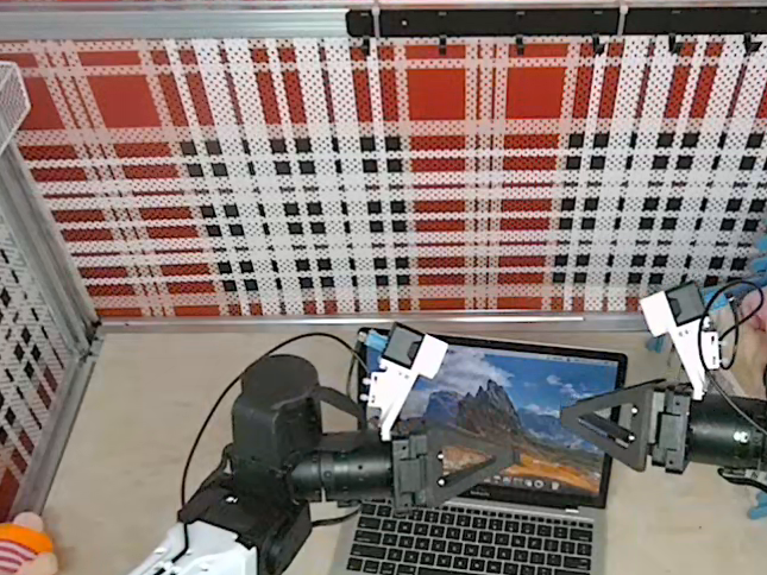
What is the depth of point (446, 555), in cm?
99.5
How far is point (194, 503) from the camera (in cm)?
65.2
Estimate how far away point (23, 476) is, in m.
1.129
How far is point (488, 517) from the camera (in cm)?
102.4
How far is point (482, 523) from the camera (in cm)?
102.0
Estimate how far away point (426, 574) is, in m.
0.984
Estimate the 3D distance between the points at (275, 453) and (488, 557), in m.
0.425
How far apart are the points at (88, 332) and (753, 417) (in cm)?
97.4
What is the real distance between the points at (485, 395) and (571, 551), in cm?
20.5
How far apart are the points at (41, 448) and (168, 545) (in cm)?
68.9
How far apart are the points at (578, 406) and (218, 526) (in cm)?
28.9
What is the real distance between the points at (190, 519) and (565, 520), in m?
0.515
